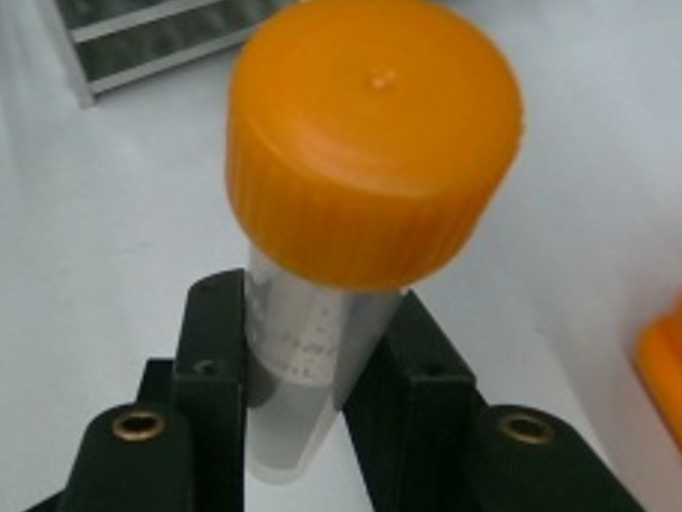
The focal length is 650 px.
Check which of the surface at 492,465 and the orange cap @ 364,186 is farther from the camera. surface at 492,465
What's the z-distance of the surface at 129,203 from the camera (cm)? 24.8
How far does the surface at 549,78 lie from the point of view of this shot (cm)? 29.3
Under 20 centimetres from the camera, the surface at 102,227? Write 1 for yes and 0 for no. 0
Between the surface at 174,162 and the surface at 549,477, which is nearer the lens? surface at 549,477
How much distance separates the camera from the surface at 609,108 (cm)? 28.9
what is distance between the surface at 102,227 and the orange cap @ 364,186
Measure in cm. 21.8
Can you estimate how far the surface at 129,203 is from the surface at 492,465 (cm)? 20.9
